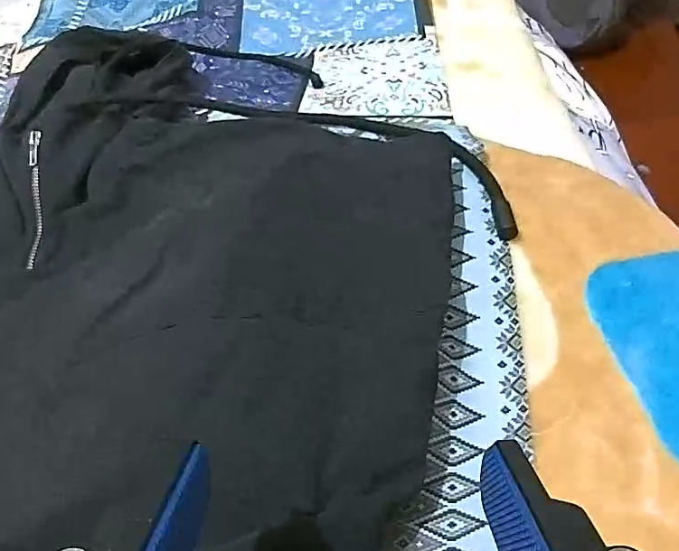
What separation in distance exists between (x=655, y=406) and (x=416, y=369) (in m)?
0.096

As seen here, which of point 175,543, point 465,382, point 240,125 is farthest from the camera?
point 240,125

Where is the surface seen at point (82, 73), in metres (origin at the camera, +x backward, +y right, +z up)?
(-0.408, -0.212, 0.171)

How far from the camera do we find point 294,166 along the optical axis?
10.45 inches

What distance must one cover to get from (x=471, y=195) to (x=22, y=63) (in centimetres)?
59.8

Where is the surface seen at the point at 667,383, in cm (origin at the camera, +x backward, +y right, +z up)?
(-19.2, 13.1, -4.1)

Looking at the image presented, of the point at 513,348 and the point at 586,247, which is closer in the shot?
the point at 513,348

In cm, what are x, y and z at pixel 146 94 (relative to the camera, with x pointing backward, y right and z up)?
(-36.9, -13.8, 13.1)

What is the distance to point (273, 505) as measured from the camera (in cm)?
16.8

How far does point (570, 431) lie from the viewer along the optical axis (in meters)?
0.186

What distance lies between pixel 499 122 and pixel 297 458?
0.338 meters

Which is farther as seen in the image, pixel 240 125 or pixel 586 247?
pixel 240 125

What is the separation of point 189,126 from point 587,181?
0.225 metres

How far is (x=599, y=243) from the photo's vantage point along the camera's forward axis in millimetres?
242

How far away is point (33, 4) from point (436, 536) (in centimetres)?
79.3

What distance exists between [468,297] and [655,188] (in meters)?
0.878

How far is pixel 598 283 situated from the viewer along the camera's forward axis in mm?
227

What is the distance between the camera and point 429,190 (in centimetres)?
25.0

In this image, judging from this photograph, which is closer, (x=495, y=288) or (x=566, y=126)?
(x=495, y=288)

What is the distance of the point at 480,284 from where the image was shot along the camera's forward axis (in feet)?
0.756

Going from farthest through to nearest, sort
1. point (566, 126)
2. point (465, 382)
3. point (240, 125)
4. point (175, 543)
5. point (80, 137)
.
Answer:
1. point (566, 126)
2. point (80, 137)
3. point (240, 125)
4. point (465, 382)
5. point (175, 543)

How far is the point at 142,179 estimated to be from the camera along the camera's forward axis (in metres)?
0.301

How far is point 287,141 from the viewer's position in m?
0.280
